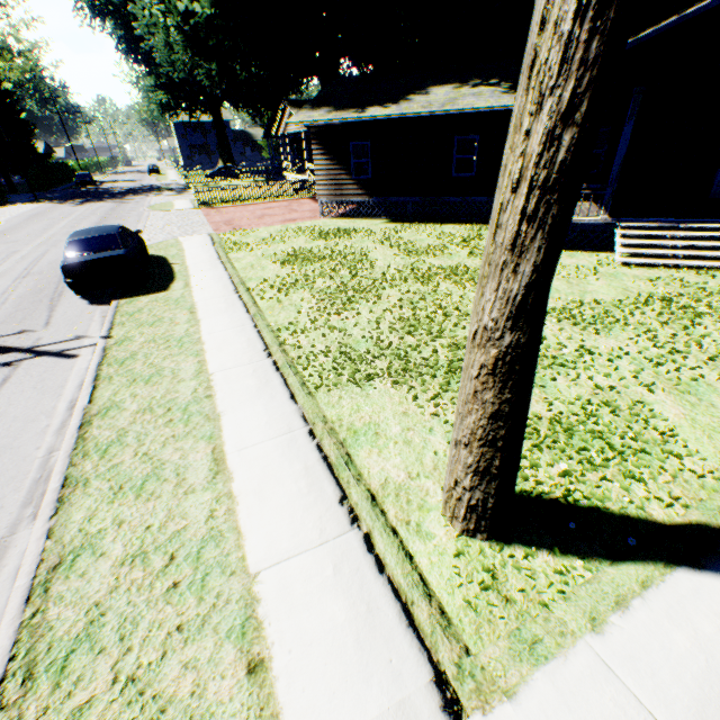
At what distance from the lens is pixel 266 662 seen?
9.43ft

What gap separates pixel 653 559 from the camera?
3396 millimetres

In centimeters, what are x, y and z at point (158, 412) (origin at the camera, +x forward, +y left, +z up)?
(569, 319, -83)

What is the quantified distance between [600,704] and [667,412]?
4237mm

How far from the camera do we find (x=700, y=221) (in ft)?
35.2

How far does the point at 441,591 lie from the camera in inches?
132

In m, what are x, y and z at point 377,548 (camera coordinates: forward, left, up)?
(3.63, -0.18, -1.90)

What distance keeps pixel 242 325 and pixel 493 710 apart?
7568mm

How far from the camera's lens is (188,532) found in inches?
153

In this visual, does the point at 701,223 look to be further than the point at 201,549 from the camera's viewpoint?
Yes

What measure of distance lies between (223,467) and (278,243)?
12496 millimetres

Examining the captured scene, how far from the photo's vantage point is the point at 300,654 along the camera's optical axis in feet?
9.55

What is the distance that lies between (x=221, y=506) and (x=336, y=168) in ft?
60.1

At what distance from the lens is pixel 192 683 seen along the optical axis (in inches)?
109

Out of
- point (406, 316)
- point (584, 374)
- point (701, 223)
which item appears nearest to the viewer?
point (584, 374)

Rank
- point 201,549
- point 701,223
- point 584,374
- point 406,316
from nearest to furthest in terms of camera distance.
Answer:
point 201,549 < point 584,374 < point 406,316 < point 701,223

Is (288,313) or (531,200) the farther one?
(288,313)

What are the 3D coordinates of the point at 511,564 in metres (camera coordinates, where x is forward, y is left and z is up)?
(3.51, -1.48, -1.99)

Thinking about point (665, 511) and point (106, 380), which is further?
point (106, 380)

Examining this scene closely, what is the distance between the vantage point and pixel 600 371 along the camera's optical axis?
6223 millimetres

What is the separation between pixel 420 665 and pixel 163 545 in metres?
2.74

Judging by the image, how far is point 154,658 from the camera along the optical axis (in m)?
2.93

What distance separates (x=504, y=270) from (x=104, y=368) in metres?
7.47
